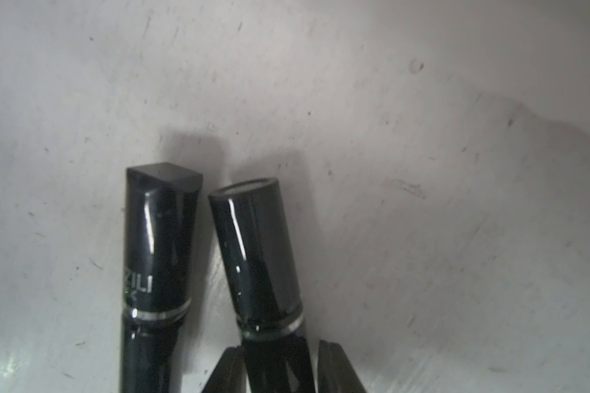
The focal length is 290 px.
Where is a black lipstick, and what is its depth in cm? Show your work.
Position in the image: (163, 186)
Opposite edges: (123, 292), (187, 295)
Apparent size = √((187 − 123)² + (295 − 292)²) = 64 px
True size ≈ 1.9 cm
Depth = focal length × true size ÷ apparent size = 290 × 1.9 ÷ 64 = 8.6 cm
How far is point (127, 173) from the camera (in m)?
0.082
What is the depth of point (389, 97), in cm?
8.5
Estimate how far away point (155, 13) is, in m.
0.086
